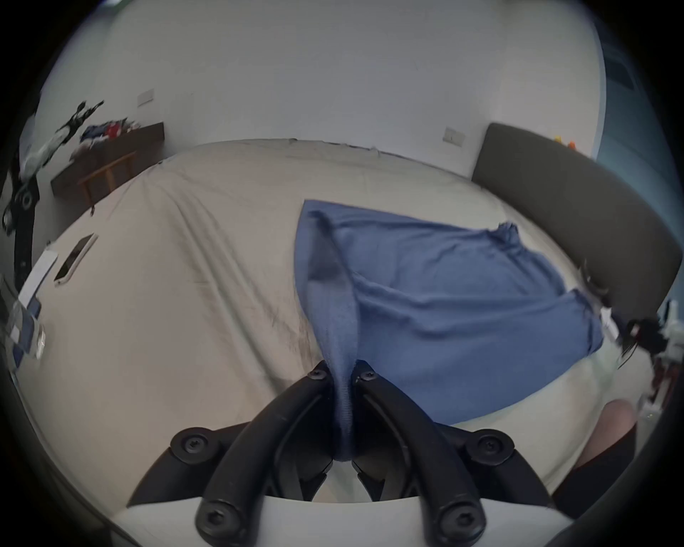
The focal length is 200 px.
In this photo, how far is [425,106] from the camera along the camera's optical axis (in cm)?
90.9

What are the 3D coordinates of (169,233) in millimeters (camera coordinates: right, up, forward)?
(-278, 66, 243)

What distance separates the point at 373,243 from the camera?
287 mm

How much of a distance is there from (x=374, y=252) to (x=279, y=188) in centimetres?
27.4

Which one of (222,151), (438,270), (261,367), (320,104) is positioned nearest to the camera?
(261,367)

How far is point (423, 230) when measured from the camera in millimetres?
345

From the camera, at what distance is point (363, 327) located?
0.181 meters

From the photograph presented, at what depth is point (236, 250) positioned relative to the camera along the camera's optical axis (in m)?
0.236

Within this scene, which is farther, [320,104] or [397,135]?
[397,135]

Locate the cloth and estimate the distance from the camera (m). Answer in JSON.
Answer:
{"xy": [443, 313], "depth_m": 0.205}

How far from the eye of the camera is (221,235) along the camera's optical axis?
0.254 metres

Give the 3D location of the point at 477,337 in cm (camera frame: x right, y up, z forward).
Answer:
(15.2, -7.1, 18.8)

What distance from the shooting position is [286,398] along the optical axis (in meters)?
0.070

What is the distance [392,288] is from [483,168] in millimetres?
1480

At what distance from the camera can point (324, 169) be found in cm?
56.4

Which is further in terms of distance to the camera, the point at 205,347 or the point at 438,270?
the point at 438,270

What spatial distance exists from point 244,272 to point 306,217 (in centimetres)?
14.7

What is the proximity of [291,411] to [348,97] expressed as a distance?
53.17 inches
